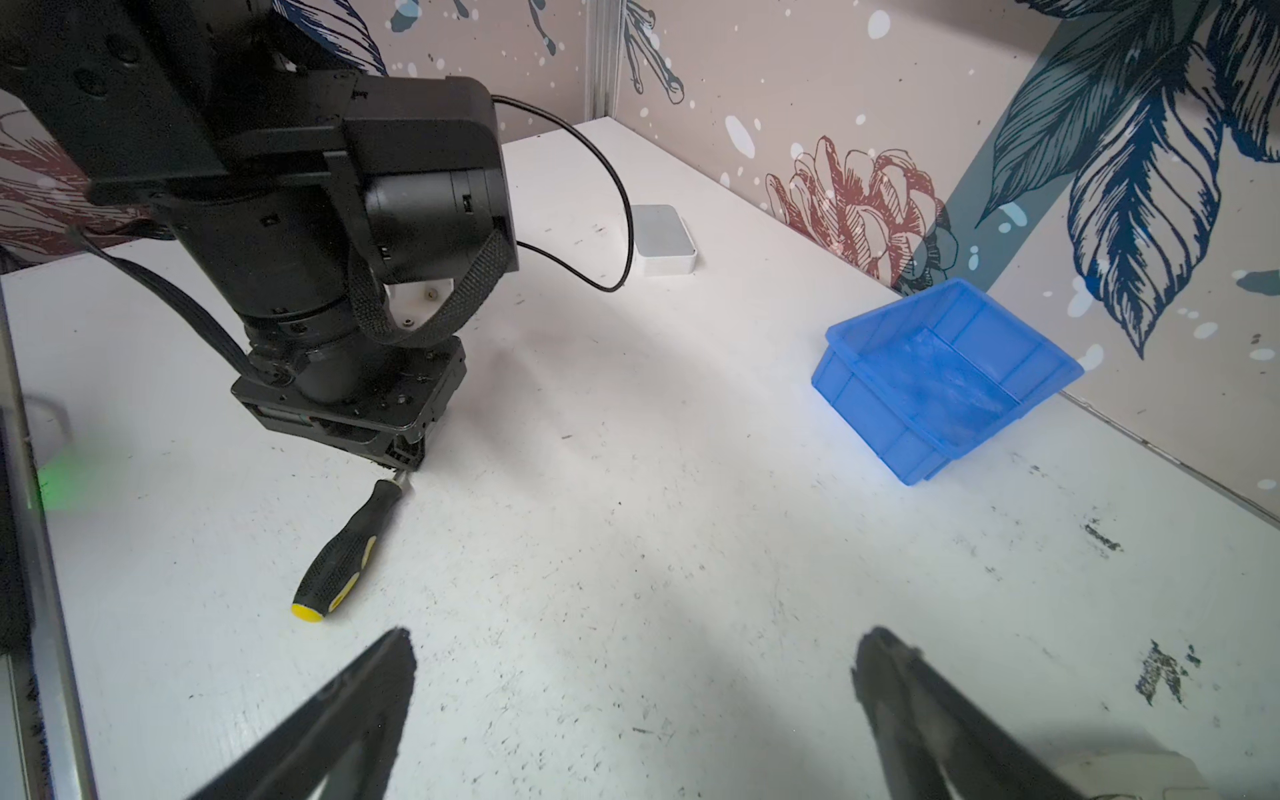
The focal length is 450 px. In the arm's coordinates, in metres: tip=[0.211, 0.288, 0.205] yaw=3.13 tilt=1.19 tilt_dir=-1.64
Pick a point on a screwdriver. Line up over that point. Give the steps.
Screwdriver: pixel (331, 576)
Spot straight below the gripper: (588, 752)
Gap right in the picture ≈ -0.153 m
Gap up in the picture ≈ 0.070 m
Picture right, in the arm's axes = (cos(yaw), sin(yaw)) = (cos(3.13), sin(3.13)) = (-1.000, 0.012)
Picture up, in the arm's axes = (-sin(yaw), cos(yaw)) = (-0.012, -1.000)
Move = gap right × picture right + gap up × picture up = -0.153 × (-1.000, 0.012) + 0.070 × (-0.012, -1.000) = (0.152, -0.072) m
Target = tip + move = (0.211, 0.288) + (0.152, -0.072) = (0.363, 0.216) m
Distance to move = √(0.152² + (-0.072)²) = 0.168 m
Lined up before moving (within 0.02 m)? 0.168 ≥ 0.02, so no
